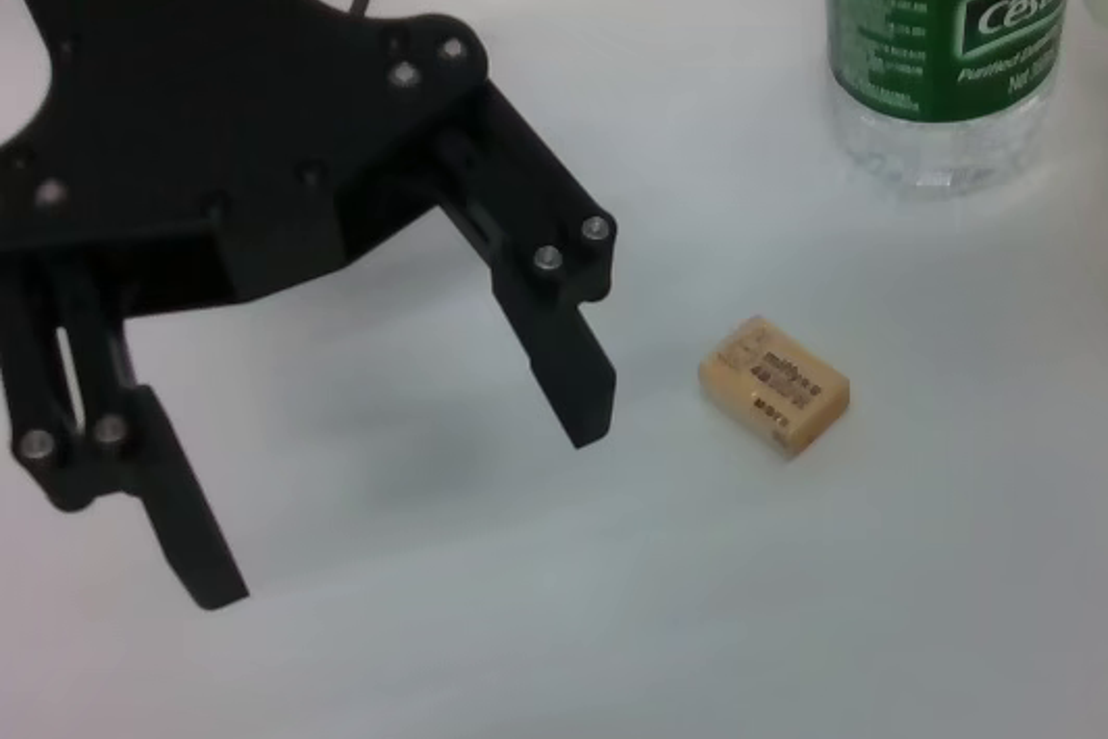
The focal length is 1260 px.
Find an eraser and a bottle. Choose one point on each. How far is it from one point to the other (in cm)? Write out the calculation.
Eraser: pixel (761, 375), depth: about 30.6 cm
Bottle: pixel (942, 67), depth: about 30.0 cm
Difference across the image: about 8.4 cm
Depth difference = 30.6 - 30.0 = 0.6 cm
Straight-line distance = sqrt(difference across the image^2 + depth difference^2) = sqrt(8.4^2 + 0.6^2) = 8.4 cm
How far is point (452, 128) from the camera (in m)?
0.196
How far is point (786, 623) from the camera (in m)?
0.286
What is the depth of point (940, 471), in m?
0.300
